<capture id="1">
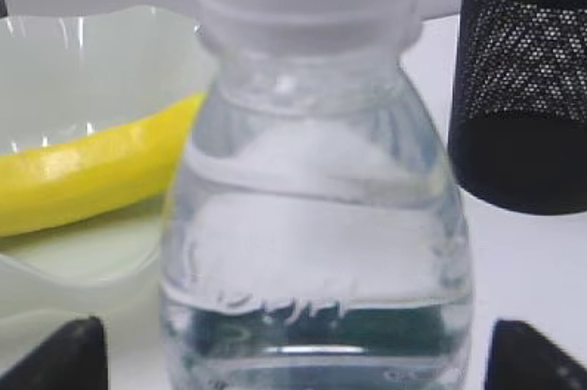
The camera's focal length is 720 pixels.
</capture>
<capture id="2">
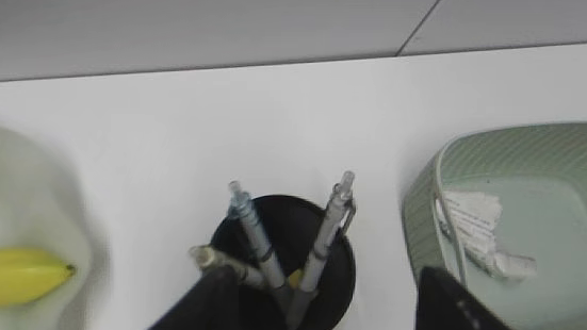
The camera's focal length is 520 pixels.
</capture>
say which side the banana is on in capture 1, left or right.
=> left
